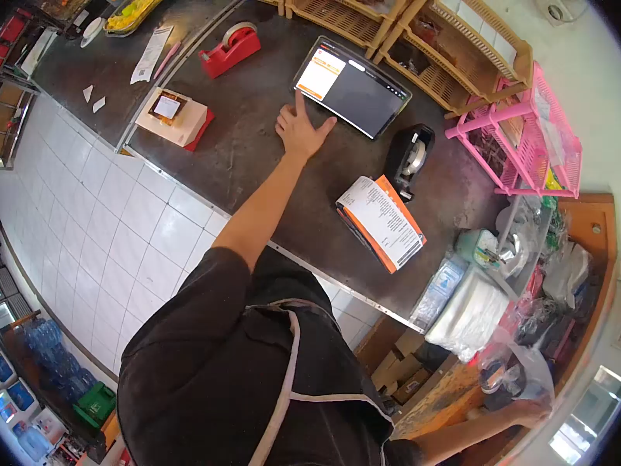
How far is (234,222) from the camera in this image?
332 millimetres

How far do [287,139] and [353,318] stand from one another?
4.240 feet

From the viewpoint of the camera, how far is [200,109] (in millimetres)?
439

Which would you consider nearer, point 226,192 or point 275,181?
point 275,181

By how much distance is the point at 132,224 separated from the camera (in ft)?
4.121

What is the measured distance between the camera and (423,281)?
2.067 ft

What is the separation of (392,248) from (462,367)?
0.759 metres

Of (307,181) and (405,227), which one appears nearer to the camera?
(405,227)

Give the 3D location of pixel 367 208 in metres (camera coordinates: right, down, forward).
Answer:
(0.109, -0.047, 0.448)

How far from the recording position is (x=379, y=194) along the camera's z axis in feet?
1.485

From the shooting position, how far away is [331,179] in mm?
561

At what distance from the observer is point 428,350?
119.9cm

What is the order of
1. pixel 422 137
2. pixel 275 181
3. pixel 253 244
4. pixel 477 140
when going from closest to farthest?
pixel 253 244, pixel 275 181, pixel 422 137, pixel 477 140

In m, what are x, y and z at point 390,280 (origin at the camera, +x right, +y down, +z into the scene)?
(0.217, 0.129, 0.614)

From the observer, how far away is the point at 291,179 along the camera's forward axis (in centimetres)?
43.5

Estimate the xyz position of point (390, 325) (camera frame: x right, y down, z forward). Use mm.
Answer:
(525, 601, 1408)

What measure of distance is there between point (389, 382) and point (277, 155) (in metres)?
1.472

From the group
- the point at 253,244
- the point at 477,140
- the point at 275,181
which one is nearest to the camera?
the point at 253,244

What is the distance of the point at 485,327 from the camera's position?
2.075 feet

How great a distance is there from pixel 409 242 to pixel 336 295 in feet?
3.563

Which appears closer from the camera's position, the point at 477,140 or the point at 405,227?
the point at 405,227

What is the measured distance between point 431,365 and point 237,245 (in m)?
1.436

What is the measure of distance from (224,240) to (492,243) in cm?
67.5
